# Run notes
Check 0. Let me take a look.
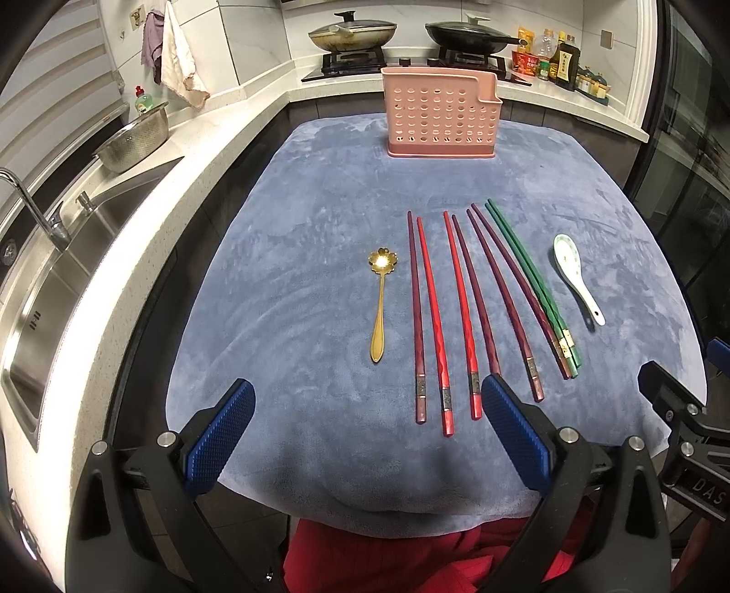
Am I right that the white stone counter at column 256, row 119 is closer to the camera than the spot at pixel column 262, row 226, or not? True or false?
False.
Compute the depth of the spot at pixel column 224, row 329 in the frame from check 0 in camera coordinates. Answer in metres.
Roughly 0.267 m.
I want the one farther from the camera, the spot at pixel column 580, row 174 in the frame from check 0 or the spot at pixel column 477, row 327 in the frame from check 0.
The spot at pixel column 580, row 174 in the frame from check 0 is the farther one.
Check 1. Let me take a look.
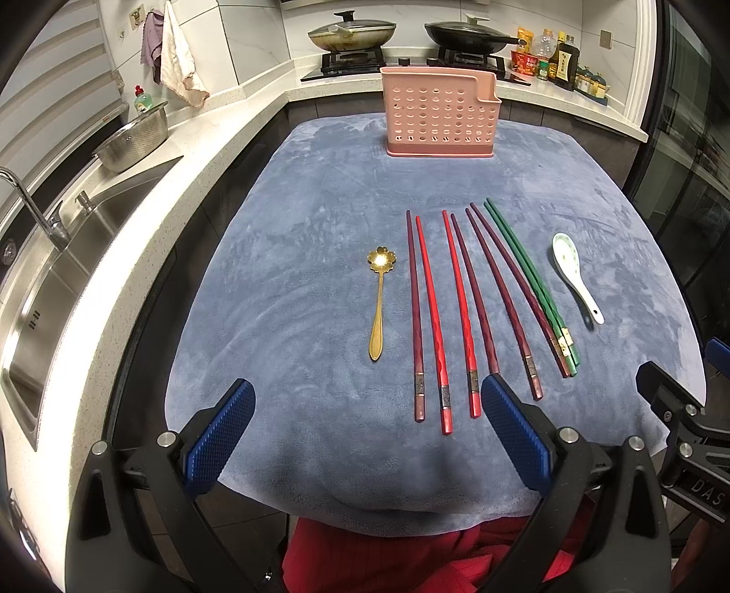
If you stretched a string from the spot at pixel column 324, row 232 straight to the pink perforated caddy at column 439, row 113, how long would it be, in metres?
Looks like 0.254 m.
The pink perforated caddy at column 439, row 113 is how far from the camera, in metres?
Roughly 0.346 m.
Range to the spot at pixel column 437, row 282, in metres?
Its depth is about 0.272 m.
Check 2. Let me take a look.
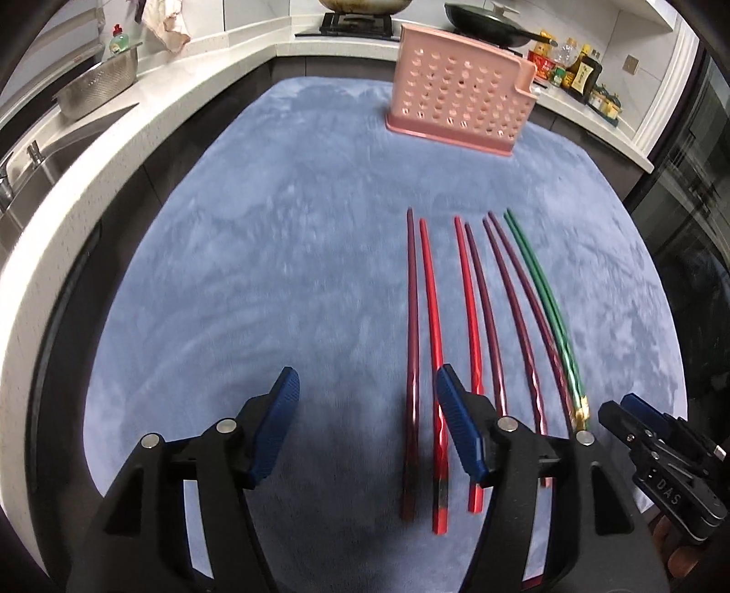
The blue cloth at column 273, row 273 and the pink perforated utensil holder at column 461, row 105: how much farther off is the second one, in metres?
It's 0.070 m deeper.
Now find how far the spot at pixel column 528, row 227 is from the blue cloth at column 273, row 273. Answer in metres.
The distance is about 0.253 m.
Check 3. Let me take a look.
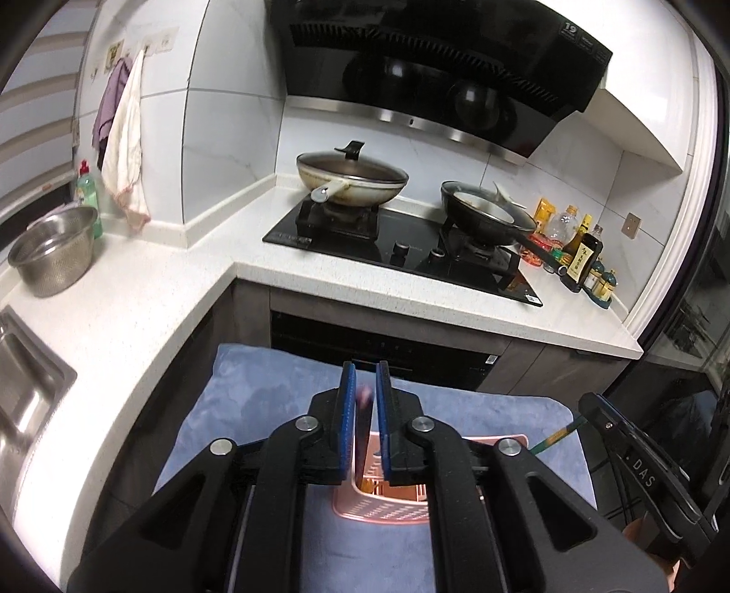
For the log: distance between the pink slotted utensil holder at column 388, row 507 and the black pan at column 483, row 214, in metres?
Looks like 0.677 m.
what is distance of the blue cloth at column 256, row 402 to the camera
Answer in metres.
0.368 m, roughly.
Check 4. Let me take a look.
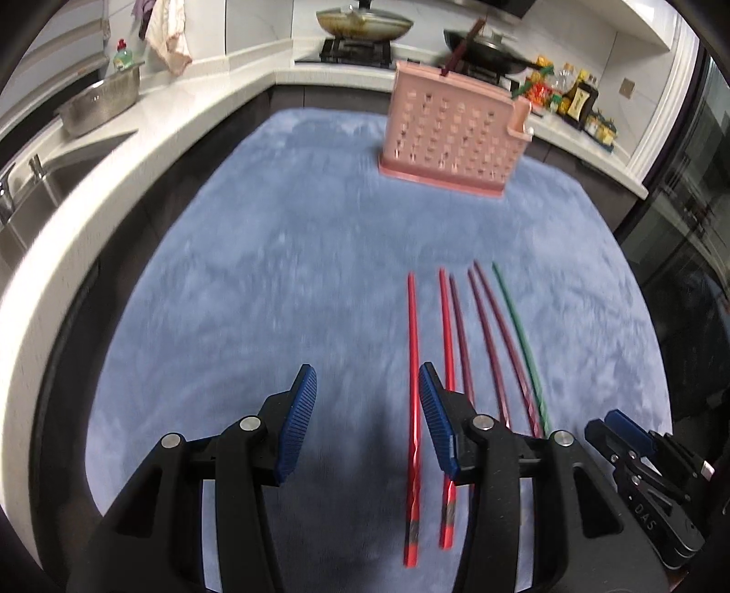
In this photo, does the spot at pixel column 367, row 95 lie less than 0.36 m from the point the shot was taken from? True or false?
False.
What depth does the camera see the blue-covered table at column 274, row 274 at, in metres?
The camera is 0.238 m from the blue-covered table at column 274, row 274.
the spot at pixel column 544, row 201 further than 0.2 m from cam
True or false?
True.
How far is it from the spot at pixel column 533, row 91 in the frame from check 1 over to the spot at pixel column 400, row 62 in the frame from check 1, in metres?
Close to 0.431 m.
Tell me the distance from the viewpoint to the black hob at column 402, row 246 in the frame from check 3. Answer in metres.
Roughly 0.672 m.
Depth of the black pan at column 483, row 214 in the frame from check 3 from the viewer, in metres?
Maybe 0.664 m.
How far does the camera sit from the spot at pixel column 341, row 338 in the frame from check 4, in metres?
Maybe 0.213 m.
